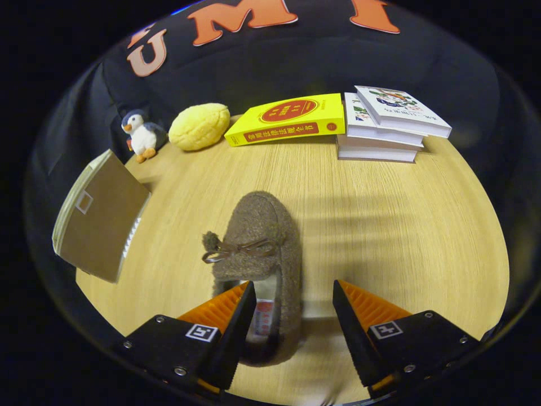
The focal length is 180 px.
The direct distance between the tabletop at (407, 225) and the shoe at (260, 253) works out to 20.5 cm.
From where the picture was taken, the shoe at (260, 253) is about 17.3 cm away.
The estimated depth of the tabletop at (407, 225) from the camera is 20.6 cm.
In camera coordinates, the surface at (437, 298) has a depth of 12.7 cm.
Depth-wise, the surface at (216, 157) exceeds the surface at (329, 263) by 20.8 cm.
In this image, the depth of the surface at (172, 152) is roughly 50.5 cm.
